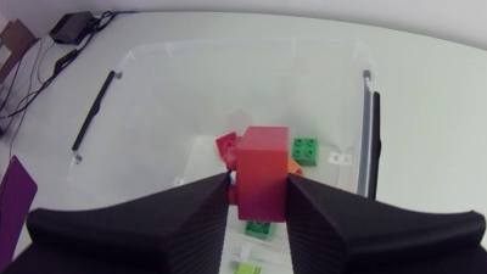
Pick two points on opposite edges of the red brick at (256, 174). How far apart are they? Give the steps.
Physical span ≈ 2.0 cm
Opposite edges: (235, 174), (289, 174)
Span in the image = 289 − 235 = 54 px
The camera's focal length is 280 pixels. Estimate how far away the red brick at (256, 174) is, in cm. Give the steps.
Depth = focal length × physical span / span in the image = 280 × 2.0 / 54 = 10.4 cm
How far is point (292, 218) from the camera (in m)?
0.086
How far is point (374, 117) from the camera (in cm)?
20.2
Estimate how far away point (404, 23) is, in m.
0.440
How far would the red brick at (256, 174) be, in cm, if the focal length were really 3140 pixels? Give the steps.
Depth = focal length × physical span / span in the image = 3140 × 2.0 / 54 = 116.3 cm
